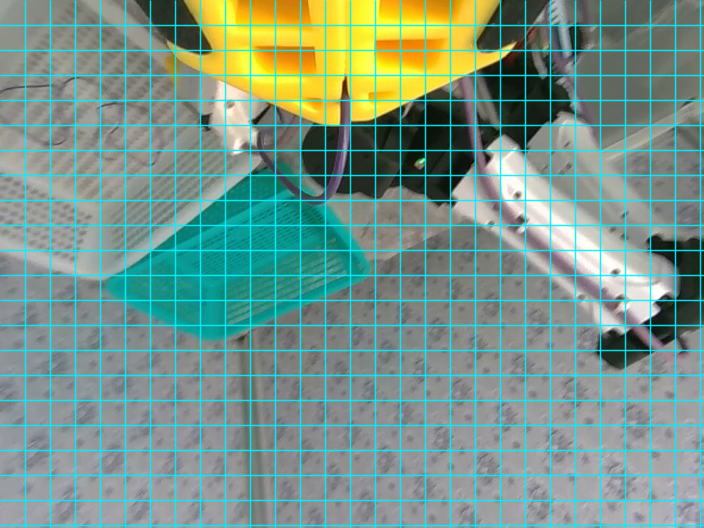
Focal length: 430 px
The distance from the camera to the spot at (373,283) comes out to 98 cm.
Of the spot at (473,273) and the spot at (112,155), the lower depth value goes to the spot at (112,155).
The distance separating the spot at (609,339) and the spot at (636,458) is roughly 39 cm.
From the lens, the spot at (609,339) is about 34 cm away.
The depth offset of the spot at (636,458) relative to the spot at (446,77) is 53 cm.
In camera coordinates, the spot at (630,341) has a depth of 33 cm.
